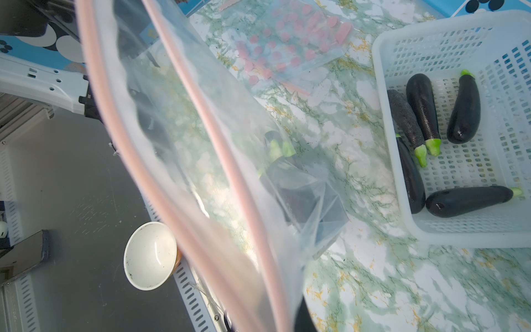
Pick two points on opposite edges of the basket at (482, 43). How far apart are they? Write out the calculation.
Physical span: about 36.3 cm
Edge pixels: (451, 17), (451, 244)
Span in the image = 244 - 17 = 227 px
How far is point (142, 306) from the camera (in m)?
0.396
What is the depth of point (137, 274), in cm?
37.0
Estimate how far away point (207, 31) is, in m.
0.542
